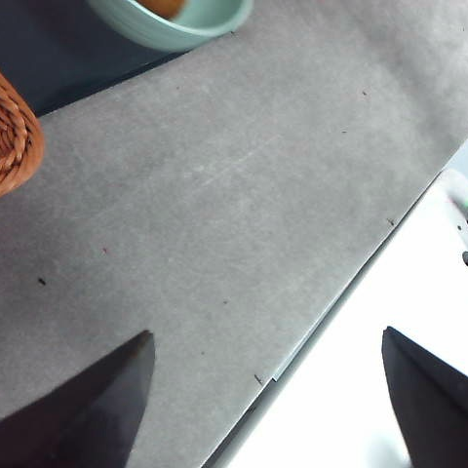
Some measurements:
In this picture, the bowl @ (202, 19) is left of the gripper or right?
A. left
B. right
A.
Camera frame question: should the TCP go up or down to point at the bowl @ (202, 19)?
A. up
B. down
A.
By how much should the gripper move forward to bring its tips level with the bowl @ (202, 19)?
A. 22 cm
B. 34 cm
B.
